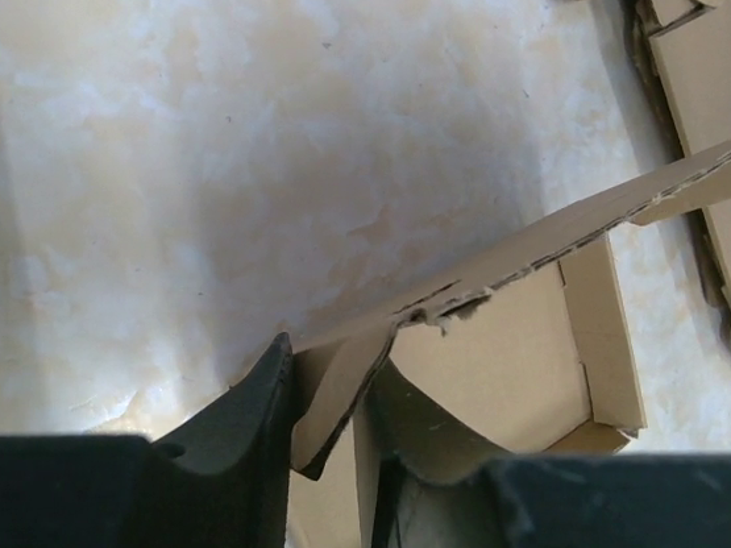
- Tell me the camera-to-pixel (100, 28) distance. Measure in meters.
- 0.23 meters
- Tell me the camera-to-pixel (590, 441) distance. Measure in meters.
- 0.35 meters
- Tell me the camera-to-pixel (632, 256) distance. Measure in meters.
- 0.39 meters
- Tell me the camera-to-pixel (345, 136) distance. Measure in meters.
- 0.28 meters
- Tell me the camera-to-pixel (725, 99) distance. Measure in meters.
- 0.37 meters
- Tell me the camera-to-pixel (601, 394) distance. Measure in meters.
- 0.35 meters
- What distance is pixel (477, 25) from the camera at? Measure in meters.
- 0.32 meters
